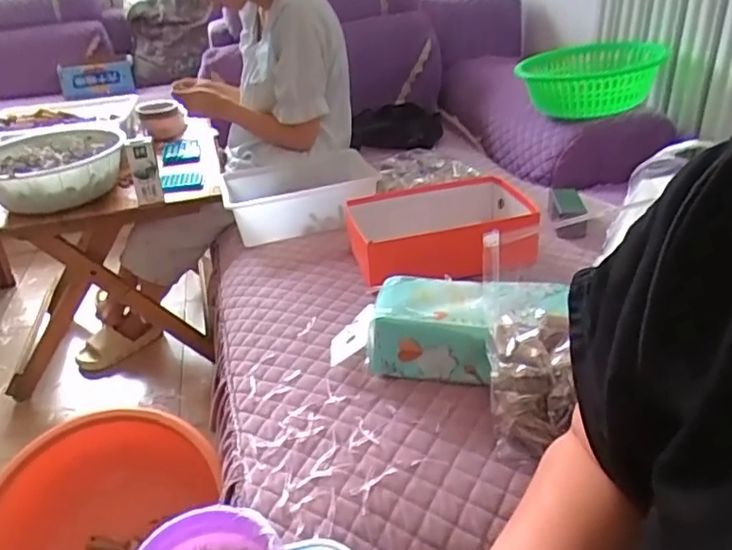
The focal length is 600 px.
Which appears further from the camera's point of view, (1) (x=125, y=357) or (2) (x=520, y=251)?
(1) (x=125, y=357)

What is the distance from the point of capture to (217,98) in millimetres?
1473

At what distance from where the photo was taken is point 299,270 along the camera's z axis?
1.09 meters

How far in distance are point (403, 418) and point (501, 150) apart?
1.17 m

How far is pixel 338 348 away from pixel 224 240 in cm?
60.0

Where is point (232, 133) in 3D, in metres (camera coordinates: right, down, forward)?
(-0.335, -0.354, 1.473)

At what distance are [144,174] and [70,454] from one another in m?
0.60

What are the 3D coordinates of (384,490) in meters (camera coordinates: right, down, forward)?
(0.020, 0.234, 0.652)

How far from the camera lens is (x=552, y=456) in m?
0.43

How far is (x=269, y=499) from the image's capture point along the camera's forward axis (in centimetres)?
66.7

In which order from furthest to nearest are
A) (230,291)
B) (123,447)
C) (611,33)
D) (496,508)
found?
(611,33) > (230,291) > (123,447) > (496,508)

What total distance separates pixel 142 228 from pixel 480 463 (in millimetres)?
953

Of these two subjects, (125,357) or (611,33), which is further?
(611,33)

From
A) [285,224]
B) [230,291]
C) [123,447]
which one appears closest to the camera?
[123,447]

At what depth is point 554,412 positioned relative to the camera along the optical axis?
65.7cm

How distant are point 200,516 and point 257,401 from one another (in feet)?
1.18

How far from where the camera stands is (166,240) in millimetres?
1390

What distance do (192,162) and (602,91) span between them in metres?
0.99

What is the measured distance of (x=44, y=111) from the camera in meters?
1.51

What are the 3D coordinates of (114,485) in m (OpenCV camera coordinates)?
(-0.372, 0.310, 0.858)

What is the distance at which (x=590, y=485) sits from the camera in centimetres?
37.2

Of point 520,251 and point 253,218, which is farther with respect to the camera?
point 253,218

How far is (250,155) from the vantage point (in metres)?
1.43
